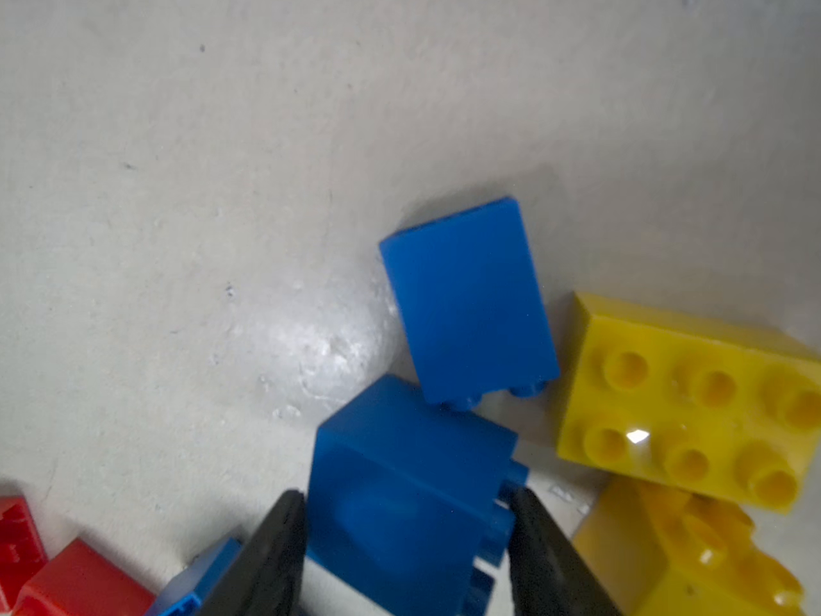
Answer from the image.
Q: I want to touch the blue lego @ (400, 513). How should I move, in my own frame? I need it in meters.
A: 0.001 m to the left, 0.009 m up, 0.005 m back
